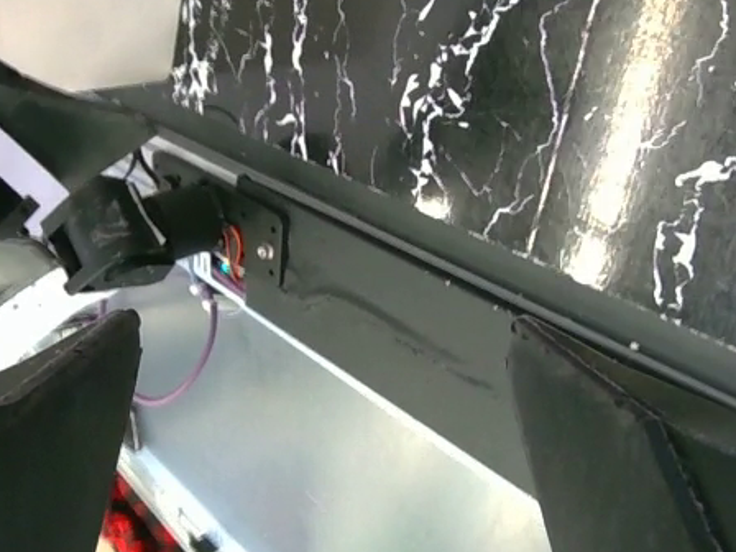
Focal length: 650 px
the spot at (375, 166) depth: 0.443 metres
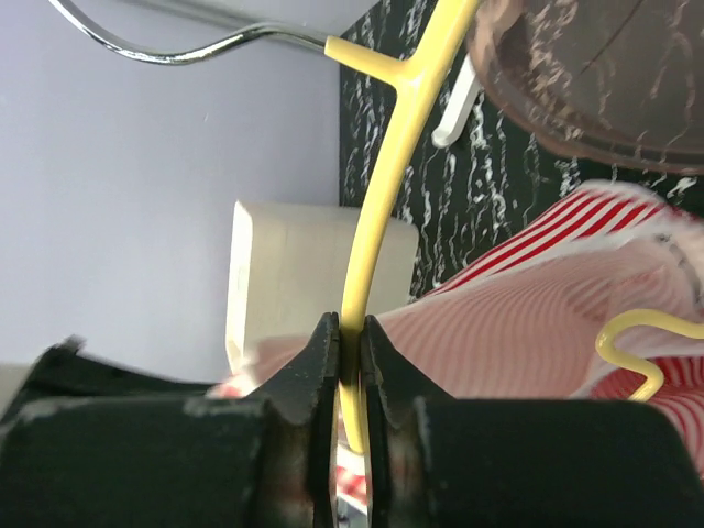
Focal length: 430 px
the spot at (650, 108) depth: 0.410 metres
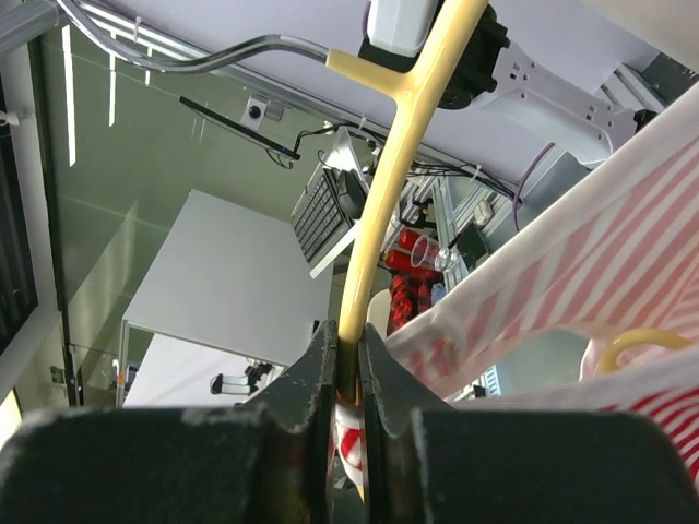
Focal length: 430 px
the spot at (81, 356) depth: 4.566 metres
